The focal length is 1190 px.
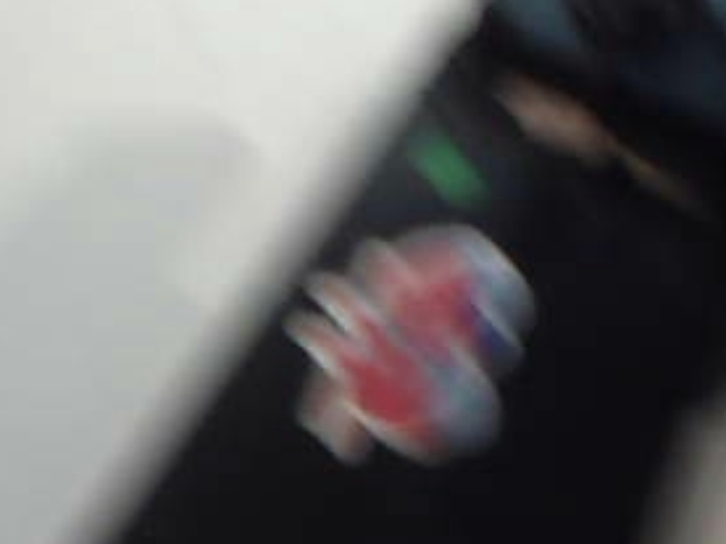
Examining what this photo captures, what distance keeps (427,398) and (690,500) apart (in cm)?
7.3

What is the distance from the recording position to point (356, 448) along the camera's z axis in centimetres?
20.0

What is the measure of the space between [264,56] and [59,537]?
11.5 cm

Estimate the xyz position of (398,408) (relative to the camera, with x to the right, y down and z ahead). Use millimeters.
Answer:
(6, 24, 206)

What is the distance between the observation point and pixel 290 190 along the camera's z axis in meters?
0.254

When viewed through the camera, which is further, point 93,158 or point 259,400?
point 93,158

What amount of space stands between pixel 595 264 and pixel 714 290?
0.082 feet

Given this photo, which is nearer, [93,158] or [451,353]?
[451,353]

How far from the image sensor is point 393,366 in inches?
8.26

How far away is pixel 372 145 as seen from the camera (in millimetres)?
236

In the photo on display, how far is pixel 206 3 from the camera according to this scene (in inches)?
10.68

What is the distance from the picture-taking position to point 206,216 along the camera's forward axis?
0.246 m

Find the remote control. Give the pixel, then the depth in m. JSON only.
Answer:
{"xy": [577, 295], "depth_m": 0.224}

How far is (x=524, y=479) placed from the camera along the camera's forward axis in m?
0.204

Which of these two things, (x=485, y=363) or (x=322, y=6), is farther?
(x=322, y=6)

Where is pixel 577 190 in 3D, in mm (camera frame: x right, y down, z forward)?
(43, -16, 236)

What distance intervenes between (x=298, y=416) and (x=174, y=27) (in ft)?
0.350

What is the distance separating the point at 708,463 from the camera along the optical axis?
0.825ft
